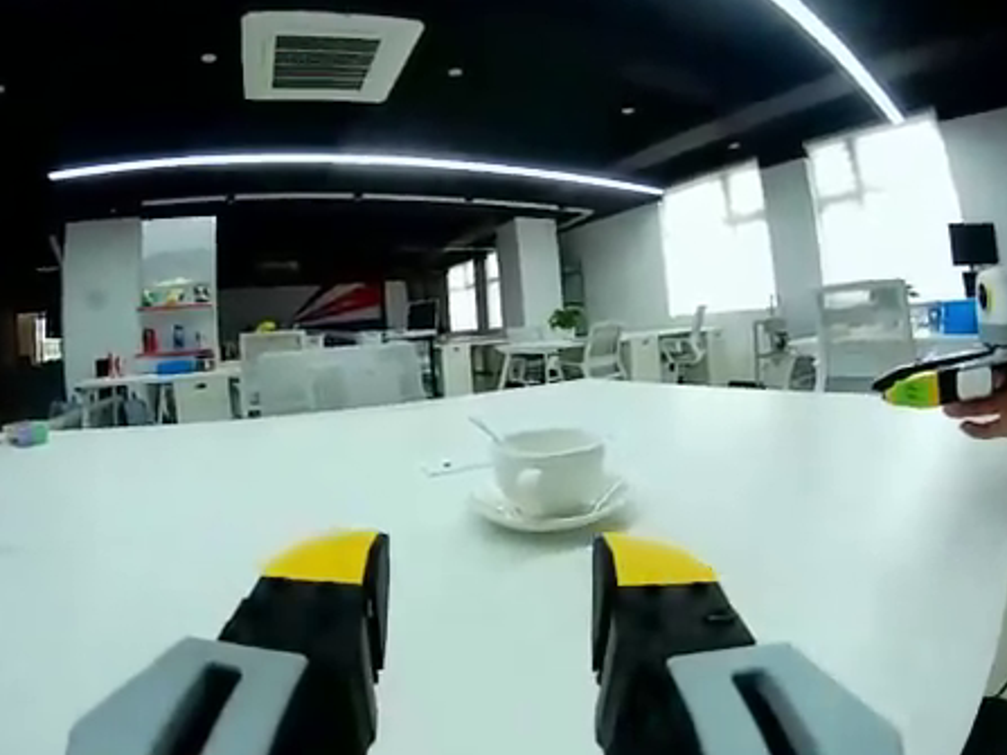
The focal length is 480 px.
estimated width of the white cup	9.2 cm.
